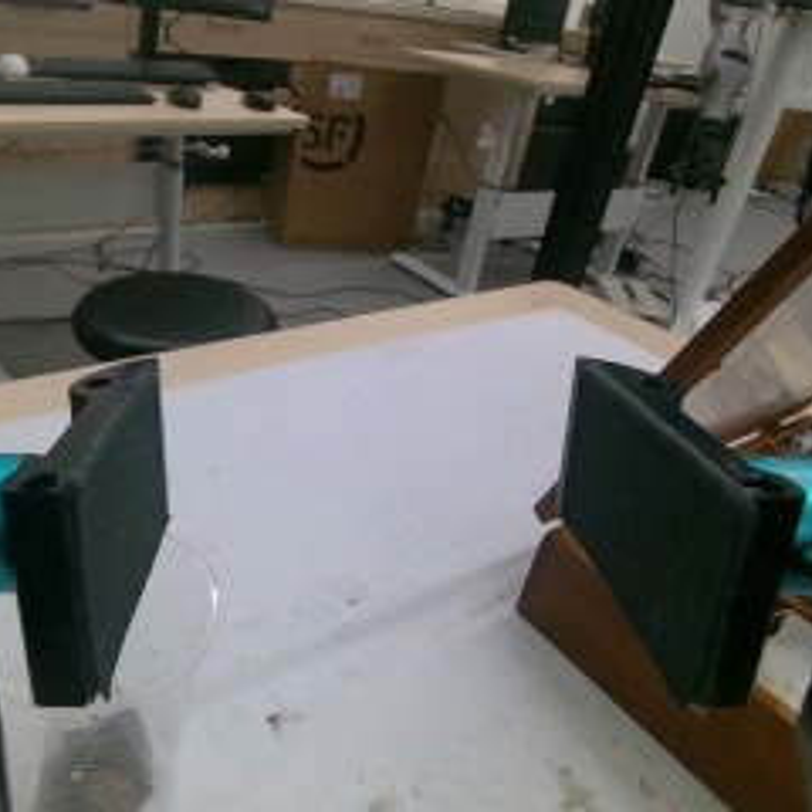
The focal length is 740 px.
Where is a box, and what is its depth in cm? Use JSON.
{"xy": [346, 170], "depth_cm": 258.7}
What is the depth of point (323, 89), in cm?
241.8
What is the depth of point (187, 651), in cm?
20.7
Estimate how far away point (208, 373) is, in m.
0.52
